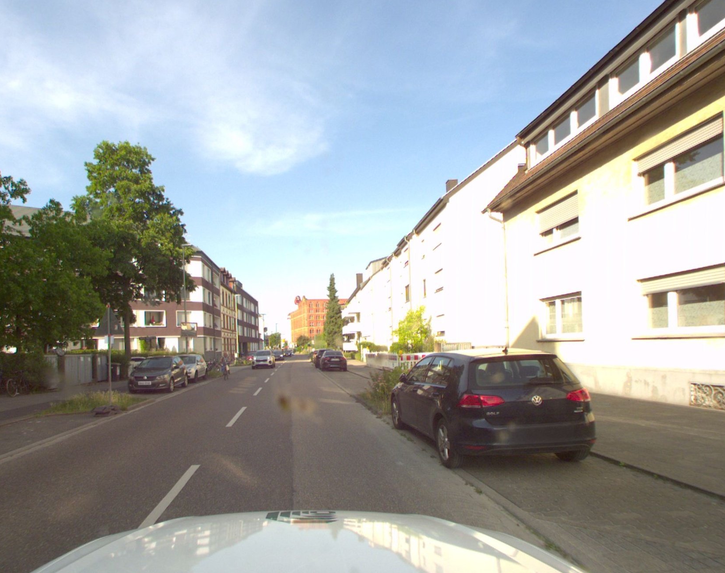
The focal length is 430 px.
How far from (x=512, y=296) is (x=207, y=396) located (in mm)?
11336

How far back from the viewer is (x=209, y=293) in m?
52.6

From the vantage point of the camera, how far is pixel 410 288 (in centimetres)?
3285

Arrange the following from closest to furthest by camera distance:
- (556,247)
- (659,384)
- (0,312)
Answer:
(659,384), (556,247), (0,312)

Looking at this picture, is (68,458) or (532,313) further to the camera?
(532,313)

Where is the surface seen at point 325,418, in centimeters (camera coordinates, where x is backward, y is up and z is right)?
(-909, -286, -85)

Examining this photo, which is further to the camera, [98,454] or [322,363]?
[322,363]

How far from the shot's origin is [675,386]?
387 inches

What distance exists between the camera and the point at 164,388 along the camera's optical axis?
15.1m

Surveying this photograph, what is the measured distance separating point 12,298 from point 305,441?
54.1 feet

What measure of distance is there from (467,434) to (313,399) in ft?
27.4

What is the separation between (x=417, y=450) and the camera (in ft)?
20.1

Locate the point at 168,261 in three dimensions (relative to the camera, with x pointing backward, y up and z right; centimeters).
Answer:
(-3003, 189, -1434)

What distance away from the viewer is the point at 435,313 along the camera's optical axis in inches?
1145

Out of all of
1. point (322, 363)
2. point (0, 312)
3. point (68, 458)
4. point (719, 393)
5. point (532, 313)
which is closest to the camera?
point (68, 458)

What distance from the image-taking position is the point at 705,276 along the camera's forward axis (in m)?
9.54

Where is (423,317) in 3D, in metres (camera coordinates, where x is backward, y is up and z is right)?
(-31.81, -2.30, 4.09)

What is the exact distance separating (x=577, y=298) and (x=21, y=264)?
835 inches

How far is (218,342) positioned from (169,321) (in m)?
13.4

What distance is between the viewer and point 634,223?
11204mm

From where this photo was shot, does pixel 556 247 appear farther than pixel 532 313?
No

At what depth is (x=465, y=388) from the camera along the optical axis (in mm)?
5188

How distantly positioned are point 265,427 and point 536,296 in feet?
33.8
